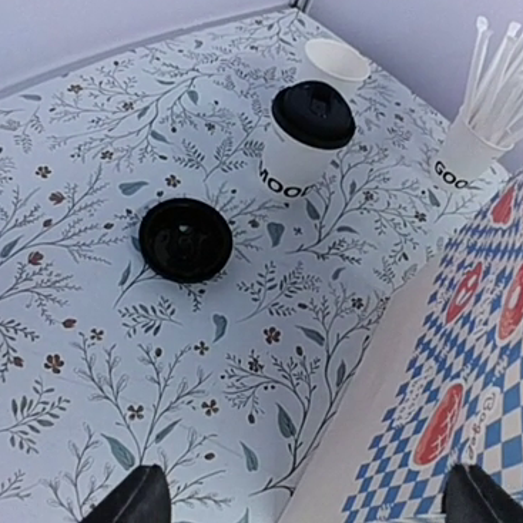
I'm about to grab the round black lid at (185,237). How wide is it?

8.7 cm

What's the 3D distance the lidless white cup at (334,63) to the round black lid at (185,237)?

29.9 cm

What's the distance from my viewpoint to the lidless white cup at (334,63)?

59.0 cm

